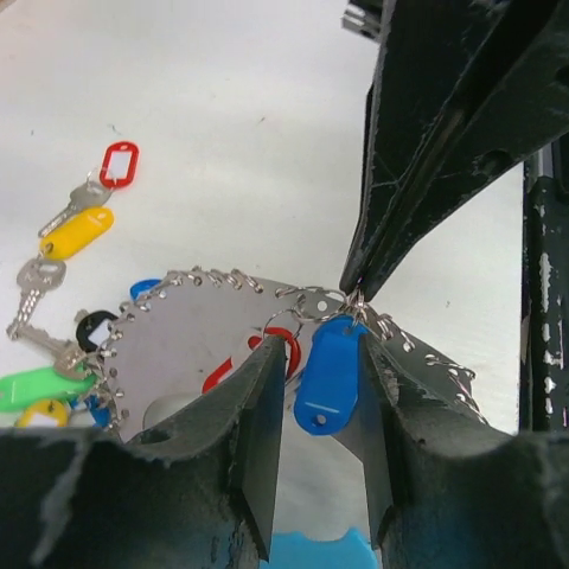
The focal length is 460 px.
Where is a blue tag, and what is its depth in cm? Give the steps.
Position in the image: (326, 396)
Edge pixels: (316, 435), (348, 316)
Size in the image = √((348 - 316)² + (435 - 316)²) = 123 px
Actual size ≈ 4.4 cm
Depth = focal length · actual size / size in the image = 460 · 4.4 / 123 = 16.5 cm
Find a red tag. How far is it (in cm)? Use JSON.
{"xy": [121, 157], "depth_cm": 32.7}
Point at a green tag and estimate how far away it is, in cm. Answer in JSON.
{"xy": [16, 391], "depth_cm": 22.2}
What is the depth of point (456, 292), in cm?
28.2
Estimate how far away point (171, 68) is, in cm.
39.6
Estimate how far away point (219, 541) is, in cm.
6.3
